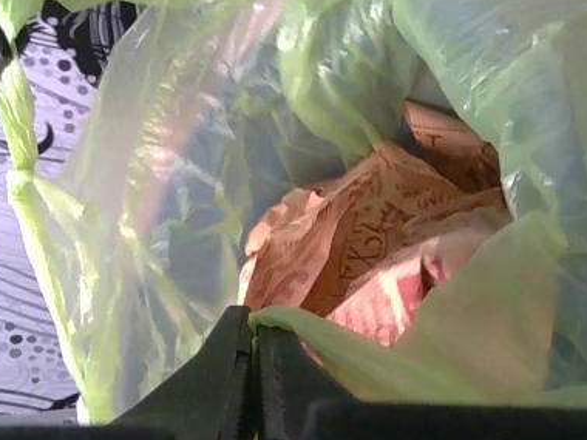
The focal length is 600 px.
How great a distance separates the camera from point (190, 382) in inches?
3.62

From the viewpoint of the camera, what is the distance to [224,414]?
0.260 ft

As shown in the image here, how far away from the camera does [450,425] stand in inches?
1.35

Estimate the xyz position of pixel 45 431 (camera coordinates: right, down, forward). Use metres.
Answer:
(-0.014, 0.012, 0.033)

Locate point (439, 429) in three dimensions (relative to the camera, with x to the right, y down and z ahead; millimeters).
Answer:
(8, 12, 34)

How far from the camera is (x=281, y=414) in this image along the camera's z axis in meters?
0.079

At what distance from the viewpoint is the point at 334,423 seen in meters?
0.034

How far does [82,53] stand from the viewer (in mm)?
749

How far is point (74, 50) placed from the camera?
0.743 meters

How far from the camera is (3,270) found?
781mm

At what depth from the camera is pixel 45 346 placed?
2.779 ft

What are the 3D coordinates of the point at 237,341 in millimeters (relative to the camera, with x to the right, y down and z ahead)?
(-11, 23, 113)
